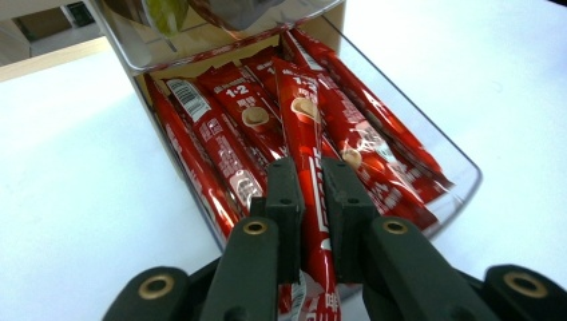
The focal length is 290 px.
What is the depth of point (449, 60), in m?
0.291
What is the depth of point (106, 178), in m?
0.222
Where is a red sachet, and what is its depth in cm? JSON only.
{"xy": [211, 190], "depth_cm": 13.0}
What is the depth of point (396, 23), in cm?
34.0
